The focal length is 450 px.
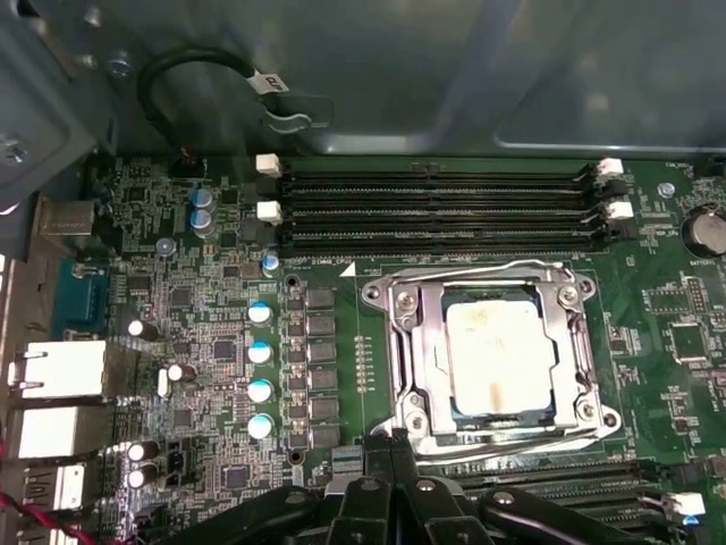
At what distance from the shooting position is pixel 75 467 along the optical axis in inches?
5.56

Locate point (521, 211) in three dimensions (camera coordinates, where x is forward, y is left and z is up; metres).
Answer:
(0.200, -0.072, 0.029)

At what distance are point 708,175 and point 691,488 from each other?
149 mm

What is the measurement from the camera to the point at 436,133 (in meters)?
0.19

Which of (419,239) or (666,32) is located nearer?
(666,32)

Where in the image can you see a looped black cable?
[188,55]

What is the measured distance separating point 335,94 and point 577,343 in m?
0.14

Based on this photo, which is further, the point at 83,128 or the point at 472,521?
the point at 83,128

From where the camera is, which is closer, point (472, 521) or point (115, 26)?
point (472, 521)

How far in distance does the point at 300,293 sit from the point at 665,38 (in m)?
0.15

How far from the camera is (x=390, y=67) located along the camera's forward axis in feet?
0.50

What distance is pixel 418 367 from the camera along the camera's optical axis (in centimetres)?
17.3

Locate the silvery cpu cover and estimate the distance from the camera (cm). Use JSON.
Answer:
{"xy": [415, 341], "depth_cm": 17.6}

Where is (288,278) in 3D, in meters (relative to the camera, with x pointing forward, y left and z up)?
(0.181, 0.029, -0.001)

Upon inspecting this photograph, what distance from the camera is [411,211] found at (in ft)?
0.64

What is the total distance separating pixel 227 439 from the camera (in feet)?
0.54

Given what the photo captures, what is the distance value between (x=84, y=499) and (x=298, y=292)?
9.8 cm

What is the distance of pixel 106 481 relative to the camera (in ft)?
0.50

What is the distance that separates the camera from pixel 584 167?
20.1 cm
